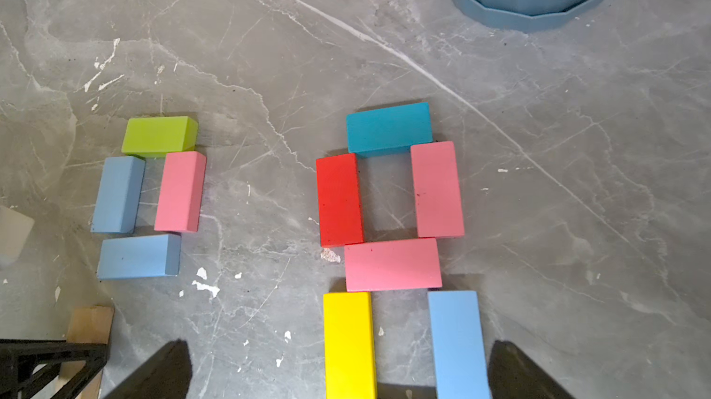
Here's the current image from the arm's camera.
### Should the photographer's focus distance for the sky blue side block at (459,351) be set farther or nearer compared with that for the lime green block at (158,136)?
nearer

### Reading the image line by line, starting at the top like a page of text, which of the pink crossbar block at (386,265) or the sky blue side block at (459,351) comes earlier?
the pink crossbar block

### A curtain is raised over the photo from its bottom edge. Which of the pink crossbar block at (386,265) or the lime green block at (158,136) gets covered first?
the pink crossbar block

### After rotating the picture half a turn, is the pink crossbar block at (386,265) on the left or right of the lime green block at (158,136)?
left

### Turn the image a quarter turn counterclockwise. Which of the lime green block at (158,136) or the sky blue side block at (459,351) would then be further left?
the lime green block

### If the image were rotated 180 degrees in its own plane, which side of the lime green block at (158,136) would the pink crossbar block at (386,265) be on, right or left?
left

